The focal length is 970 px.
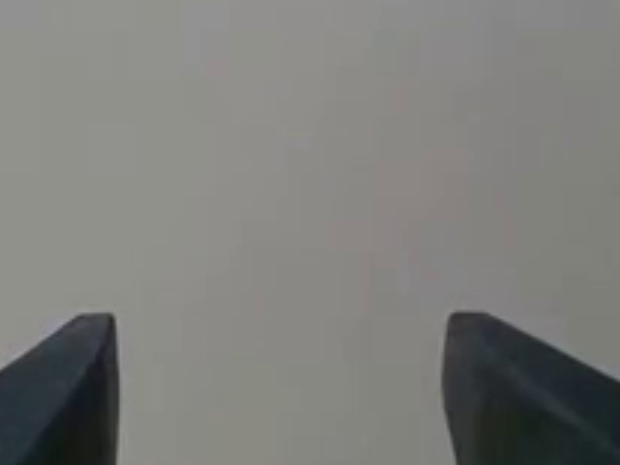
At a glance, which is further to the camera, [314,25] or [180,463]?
[314,25]

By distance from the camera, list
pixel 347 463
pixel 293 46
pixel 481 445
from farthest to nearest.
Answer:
pixel 293 46 → pixel 347 463 → pixel 481 445

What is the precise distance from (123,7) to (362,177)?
110mm

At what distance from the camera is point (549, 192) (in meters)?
0.300

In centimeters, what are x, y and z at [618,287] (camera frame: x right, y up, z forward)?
(8.6, -1.5, 28.6)

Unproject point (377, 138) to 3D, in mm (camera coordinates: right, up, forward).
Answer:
(20, 30, 311)

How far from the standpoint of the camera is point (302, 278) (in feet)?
0.949

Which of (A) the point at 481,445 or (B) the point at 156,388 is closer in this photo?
(A) the point at 481,445

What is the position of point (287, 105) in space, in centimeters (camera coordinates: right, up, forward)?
(-0.8, 4.2, 31.8)

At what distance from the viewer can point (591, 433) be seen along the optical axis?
79mm

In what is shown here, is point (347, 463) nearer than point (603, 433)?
No

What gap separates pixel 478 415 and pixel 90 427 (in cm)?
3.8

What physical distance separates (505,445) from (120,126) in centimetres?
24.4

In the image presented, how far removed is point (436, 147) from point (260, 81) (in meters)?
0.062

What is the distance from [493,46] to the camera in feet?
1.069

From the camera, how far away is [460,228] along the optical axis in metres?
0.296

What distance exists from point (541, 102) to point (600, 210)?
0.134 ft

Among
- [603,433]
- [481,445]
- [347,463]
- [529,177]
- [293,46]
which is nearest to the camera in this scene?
[603,433]

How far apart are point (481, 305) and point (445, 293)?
0.034ft

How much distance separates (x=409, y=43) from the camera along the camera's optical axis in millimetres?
328

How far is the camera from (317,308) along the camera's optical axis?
0.285 m

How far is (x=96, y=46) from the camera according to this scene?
0.333 m

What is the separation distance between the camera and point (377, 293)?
28.7 cm
